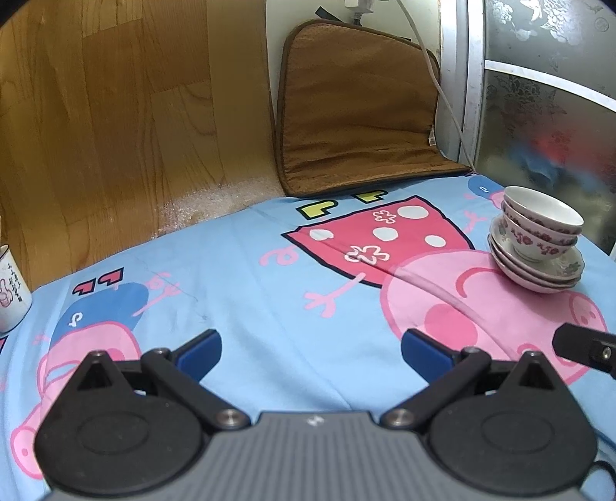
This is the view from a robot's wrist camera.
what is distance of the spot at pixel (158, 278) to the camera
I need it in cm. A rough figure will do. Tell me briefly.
The spot at pixel (158, 278) appears at a camera distance of 27 centimeters.
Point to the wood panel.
(96, 135)
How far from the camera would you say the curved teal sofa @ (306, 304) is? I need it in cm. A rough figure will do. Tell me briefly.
This image doesn't seem to have a curved teal sofa in it.
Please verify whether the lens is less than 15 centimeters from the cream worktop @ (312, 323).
There isn't a cream worktop in this view.
